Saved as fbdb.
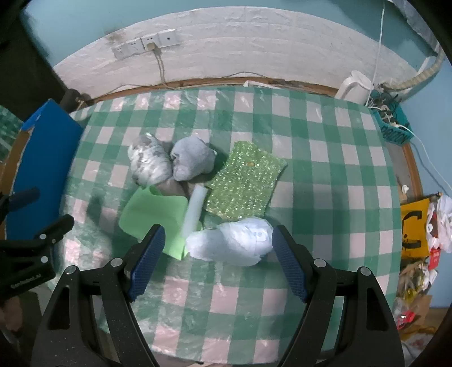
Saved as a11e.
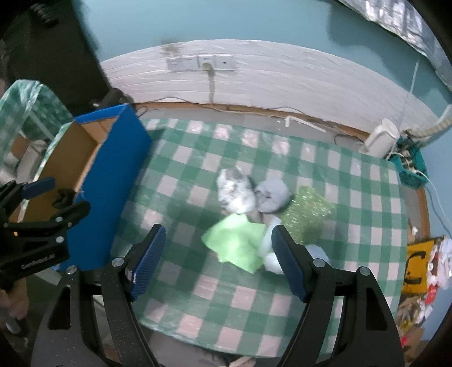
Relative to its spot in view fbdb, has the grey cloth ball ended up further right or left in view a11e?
right
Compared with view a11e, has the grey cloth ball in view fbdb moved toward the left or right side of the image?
left
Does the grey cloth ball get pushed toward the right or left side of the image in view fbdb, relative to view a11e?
left
